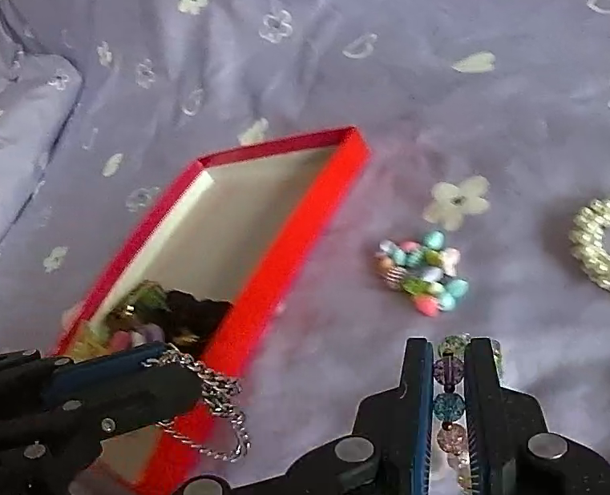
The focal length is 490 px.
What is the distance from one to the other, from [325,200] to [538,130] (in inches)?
5.84

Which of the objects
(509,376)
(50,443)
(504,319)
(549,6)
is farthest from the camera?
(549,6)

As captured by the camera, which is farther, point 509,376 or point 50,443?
point 509,376

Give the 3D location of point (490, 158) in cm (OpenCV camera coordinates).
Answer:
(11.5, -5.7, 29.0)

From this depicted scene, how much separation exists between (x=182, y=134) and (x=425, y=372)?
54.0cm

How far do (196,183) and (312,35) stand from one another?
8.37 inches

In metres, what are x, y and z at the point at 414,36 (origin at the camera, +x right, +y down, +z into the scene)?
(0.097, -0.203, 0.434)

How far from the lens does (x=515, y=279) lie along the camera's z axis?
22.6 centimetres

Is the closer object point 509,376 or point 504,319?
point 509,376

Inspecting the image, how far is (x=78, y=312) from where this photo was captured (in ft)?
1.335

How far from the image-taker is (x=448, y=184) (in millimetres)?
299

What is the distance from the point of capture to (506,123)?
301 mm

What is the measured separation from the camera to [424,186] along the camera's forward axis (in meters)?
0.312

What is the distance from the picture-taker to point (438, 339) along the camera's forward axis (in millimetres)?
228

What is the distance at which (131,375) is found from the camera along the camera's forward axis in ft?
0.530

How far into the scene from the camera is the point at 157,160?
0.576 meters

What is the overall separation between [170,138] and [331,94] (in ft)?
0.795
